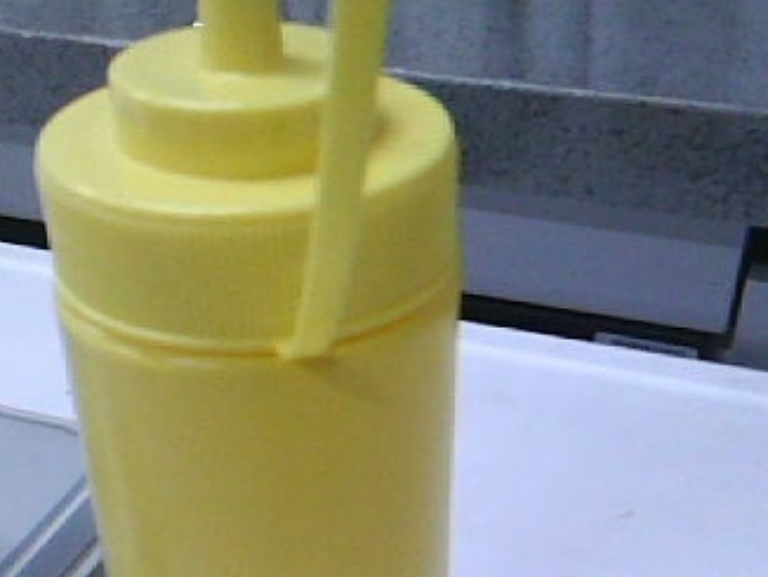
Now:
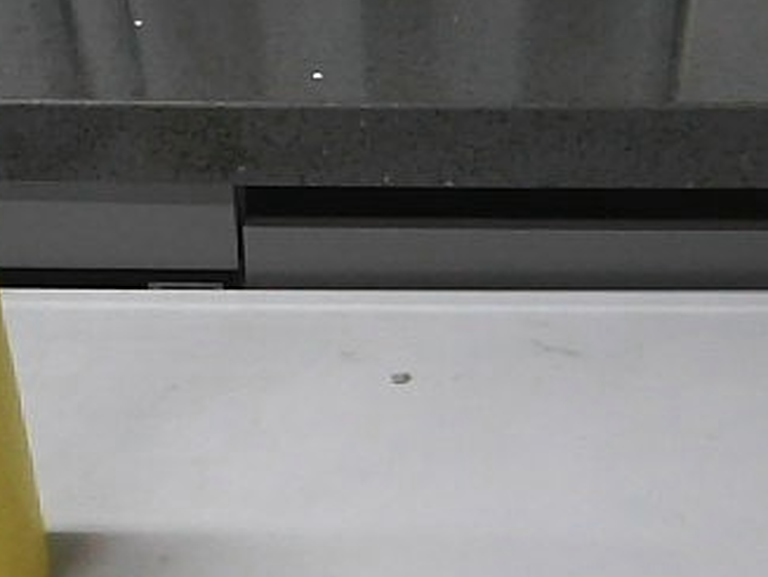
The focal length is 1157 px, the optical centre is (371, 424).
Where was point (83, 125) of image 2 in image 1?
[563, 121]
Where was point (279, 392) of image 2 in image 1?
out of view
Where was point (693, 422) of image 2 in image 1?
out of view
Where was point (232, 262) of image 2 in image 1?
[716, 322]
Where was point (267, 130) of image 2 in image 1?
out of view
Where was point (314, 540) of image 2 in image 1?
out of view
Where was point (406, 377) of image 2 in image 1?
out of view
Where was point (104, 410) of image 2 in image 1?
[530, 535]
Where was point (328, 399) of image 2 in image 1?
out of view
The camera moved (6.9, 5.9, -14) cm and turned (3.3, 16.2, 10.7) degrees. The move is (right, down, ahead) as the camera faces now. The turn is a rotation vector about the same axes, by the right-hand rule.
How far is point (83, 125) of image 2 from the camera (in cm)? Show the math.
In image 1: (563, 121)
Lens distortion: small
Corrected for the turn = (563, 121) rotated by (-3.3, -16.2, -10.7) degrees = (182, 192)
Parallax in x = 182 - 83 = 99 px
Pixels from centre = 182 - 371 = -189 px
Depth = (focal length * move right - pixels from centre * move ahead) / parallax = (1157 * 6.9 - (-189) * (-14)) / 99 = (7983.3 - 2646) / 99 = 5337.3 / 99 = 53.9 cm
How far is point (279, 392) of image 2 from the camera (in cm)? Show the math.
In image 1: out of view, so can't triangulate
Estimated depth ≈ 49.9 cm
